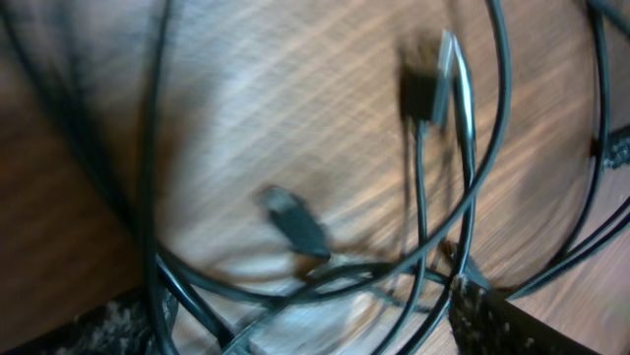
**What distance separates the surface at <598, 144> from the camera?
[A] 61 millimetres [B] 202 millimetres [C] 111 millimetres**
B

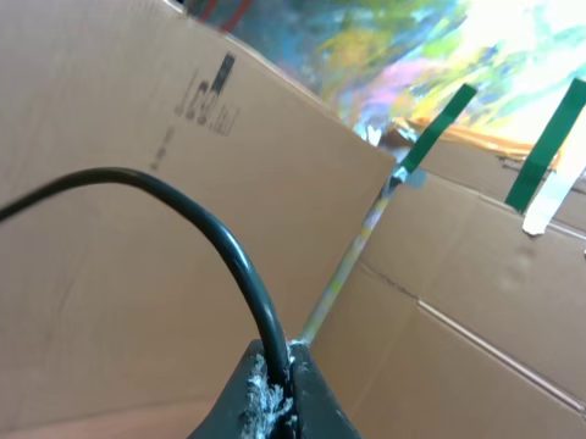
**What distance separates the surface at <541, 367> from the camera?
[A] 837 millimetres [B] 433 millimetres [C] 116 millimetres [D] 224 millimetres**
A

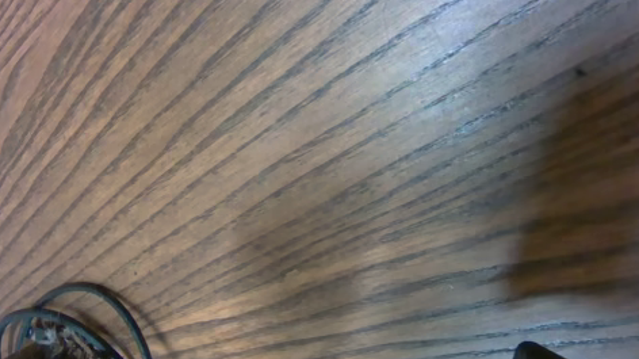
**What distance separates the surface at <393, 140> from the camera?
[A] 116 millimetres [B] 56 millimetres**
A

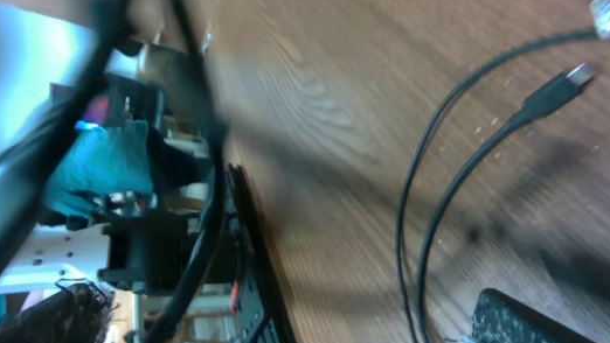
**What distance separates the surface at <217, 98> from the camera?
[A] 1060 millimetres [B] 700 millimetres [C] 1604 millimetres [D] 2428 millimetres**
B

